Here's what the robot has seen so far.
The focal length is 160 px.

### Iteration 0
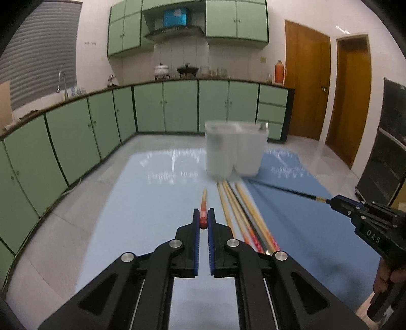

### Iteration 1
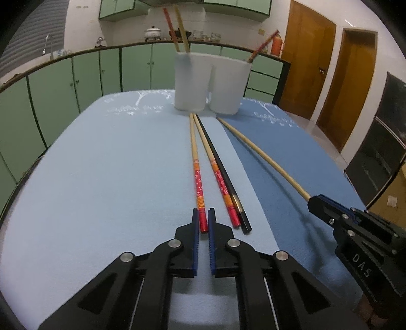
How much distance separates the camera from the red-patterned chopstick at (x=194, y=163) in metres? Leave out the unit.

0.180

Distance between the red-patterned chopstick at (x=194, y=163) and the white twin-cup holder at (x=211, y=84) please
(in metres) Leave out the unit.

0.193

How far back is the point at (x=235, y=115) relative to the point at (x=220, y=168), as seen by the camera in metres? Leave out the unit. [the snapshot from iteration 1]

0.135

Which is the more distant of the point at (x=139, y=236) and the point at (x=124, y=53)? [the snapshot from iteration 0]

point at (x=124, y=53)

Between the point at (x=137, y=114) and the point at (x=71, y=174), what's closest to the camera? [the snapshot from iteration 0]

point at (x=71, y=174)

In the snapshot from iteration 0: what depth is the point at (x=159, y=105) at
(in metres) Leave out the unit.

1.871

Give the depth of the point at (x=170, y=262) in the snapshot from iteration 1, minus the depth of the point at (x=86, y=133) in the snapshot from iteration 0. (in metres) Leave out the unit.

-1.072

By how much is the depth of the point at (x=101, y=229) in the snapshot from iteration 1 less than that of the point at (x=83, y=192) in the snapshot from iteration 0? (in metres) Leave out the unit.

0.937

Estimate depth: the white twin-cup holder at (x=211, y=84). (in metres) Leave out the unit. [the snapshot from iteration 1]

0.276

